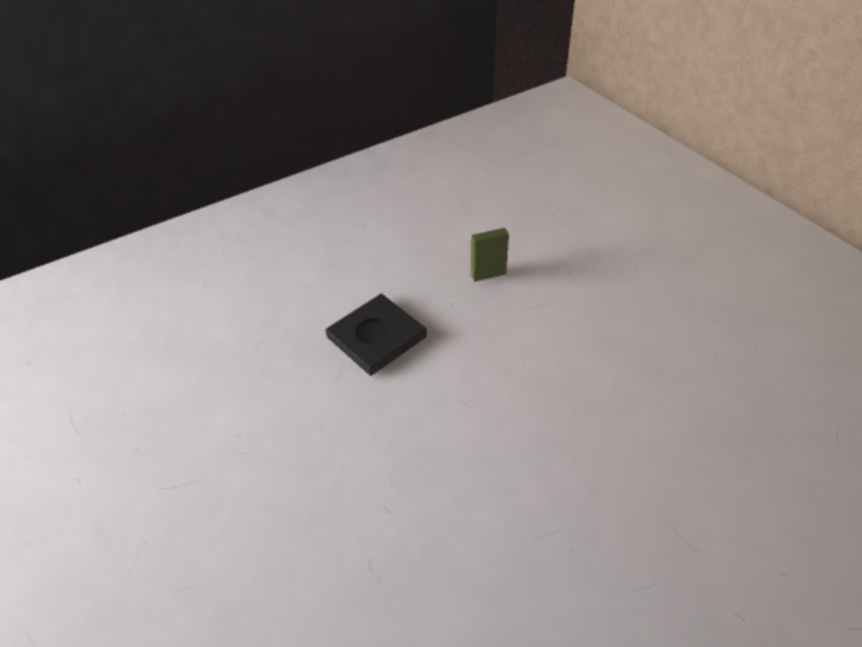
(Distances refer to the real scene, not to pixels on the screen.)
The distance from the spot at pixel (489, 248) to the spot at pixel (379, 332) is 14.3 cm.
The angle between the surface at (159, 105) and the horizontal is 90 deg.
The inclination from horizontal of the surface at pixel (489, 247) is 90 deg.
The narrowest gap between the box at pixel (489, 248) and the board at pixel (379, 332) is 8.9 cm.
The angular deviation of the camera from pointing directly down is 43 deg.
